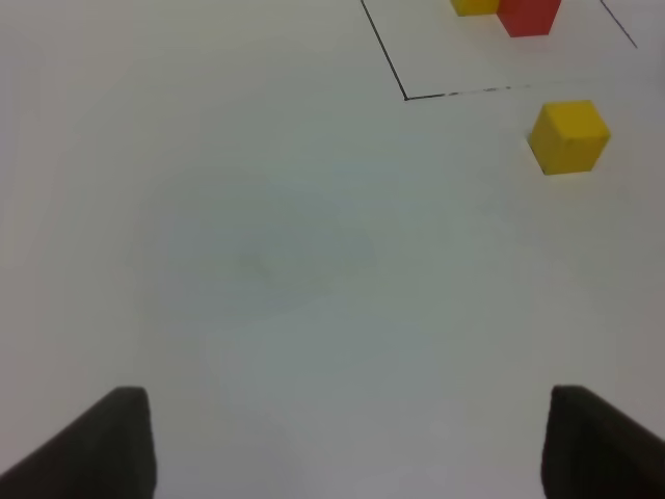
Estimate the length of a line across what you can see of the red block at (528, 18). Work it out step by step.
Actual size ~ 4.8 cm
Edges: (500, 18), (554, 18)
Apparent size = 554 - 500 = 54 px
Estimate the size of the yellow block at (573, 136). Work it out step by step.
Actual size ~ 5.9 cm
Edges: (529, 140), (609, 133)
Apparent size = sqrt((609 - 529)**2 + (140 - 133)**2) = 80 px
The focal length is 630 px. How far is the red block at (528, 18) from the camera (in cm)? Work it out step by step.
Distance from the camera = focal length * actual size / apparent size = 630 * 4.8 / 54 = 56.0 cm
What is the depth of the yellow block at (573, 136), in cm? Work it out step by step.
Distance from the camera = focal length * actual size / apparent size = 630 * 5.9 / 80 = 46.5 cm
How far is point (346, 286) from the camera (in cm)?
42.0
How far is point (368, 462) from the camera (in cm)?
35.2
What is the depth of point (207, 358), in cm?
38.6
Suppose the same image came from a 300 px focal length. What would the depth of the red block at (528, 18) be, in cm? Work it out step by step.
Distance from the camera = focal length * actual size / apparent size = 300 * 4.8 / 54 = 26.7 cm
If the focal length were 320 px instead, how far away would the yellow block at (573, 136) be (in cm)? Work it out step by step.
Distance from the camera = focal length * actual size / apparent size = 320 * 5.9 / 80 = 23.6 cm
